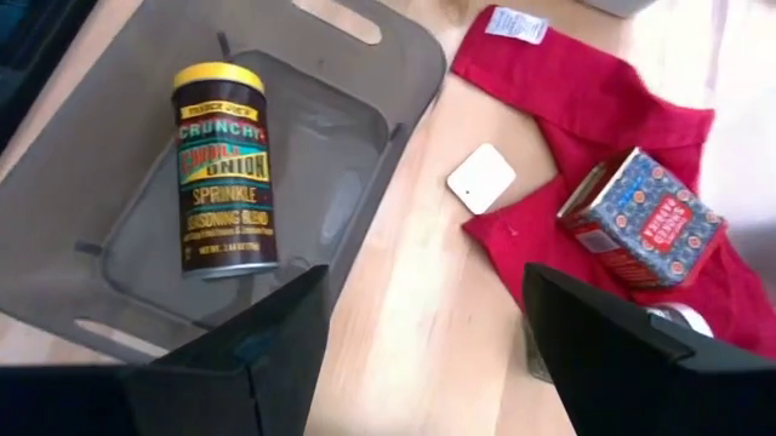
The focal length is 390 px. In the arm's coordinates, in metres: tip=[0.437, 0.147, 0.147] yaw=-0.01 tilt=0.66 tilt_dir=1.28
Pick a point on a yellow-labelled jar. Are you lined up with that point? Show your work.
Yellow-labelled jar: pixel (222, 170)
Spot straight below the gripper: (353, 309)
Gap right in the picture ≈ -0.076 m
Gap up in the picture ≈ 0.063 m
Picture right, in the arm's axes = (cos(yaw), sin(yaw)) = (cos(-0.01), sin(-0.01)) = (1.000, -0.010)
Picture up, in the arm's axes = (-sin(yaw), cos(yaw)) = (0.010, 1.000)
Move = gap right × picture right + gap up × picture up = -0.076 × (1.000, -0.010) + 0.063 × (0.010, 1.000) = (-0.075, 0.064) m
Target = tip + move = (0.437, 0.147) + (-0.075, 0.064) = (0.362, 0.211) m
Distance to move = √((-0.075)² + 0.064²) = 0.099 m
Lined up (within 0.02 m)? 0.099 ≥ 0.02, so no
